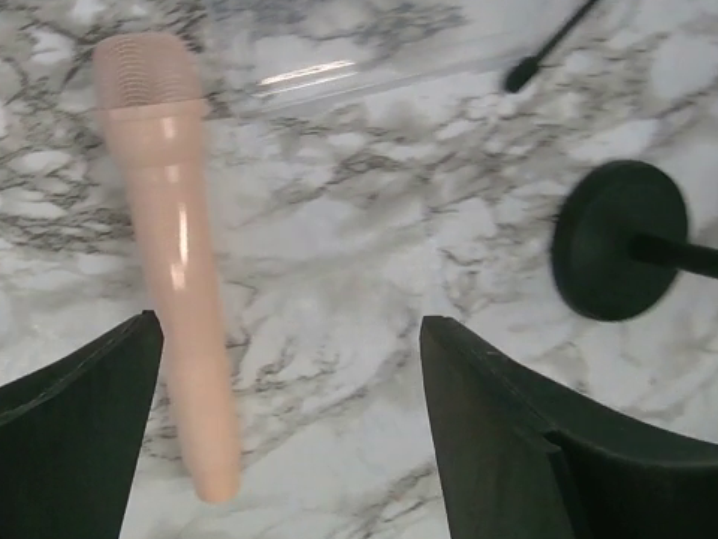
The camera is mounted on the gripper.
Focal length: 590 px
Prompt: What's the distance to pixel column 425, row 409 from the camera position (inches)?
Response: 14.9in

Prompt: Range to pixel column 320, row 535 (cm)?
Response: 36.8cm

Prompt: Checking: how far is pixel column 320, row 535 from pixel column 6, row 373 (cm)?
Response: 21.0cm

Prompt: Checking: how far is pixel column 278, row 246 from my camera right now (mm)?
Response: 317mm

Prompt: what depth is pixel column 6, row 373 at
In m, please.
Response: 0.275m

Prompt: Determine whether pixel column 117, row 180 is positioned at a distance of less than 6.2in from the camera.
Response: Nope

